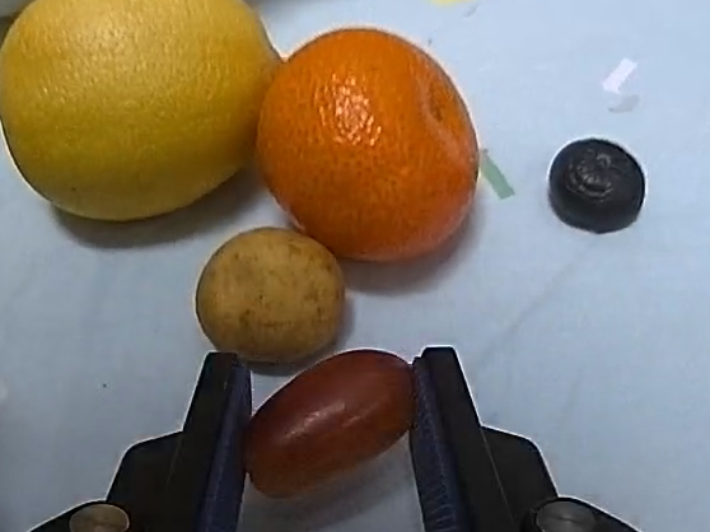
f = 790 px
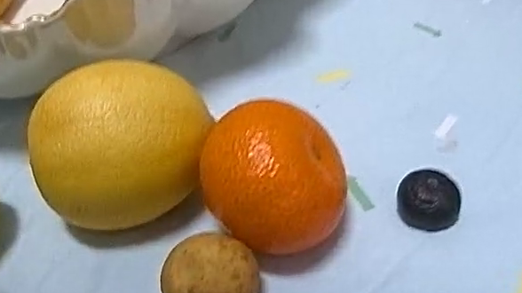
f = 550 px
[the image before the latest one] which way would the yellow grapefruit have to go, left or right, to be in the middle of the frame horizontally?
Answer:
Right.
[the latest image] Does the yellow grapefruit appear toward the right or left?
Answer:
Left.
